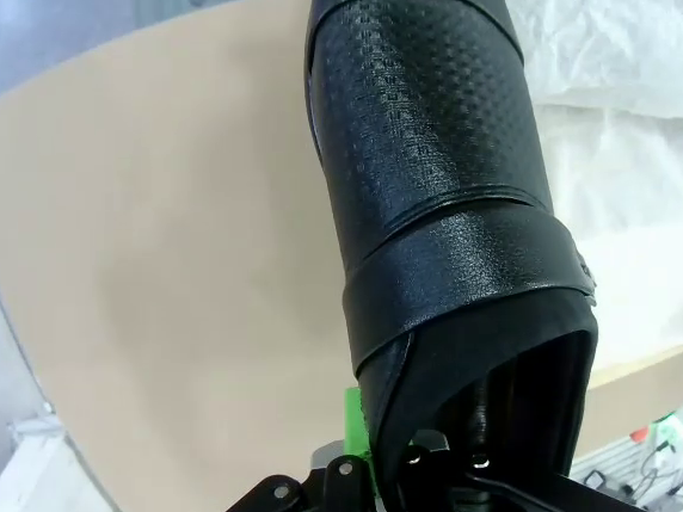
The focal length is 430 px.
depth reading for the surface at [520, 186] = 4.3 inches
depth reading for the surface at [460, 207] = 4.0 inches
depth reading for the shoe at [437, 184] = 4.1 inches
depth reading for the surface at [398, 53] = 4.5 inches
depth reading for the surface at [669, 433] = 25.5 inches
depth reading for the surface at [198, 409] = 16.5 inches
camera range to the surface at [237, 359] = 15.8 inches
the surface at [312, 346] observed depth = 15.9 inches
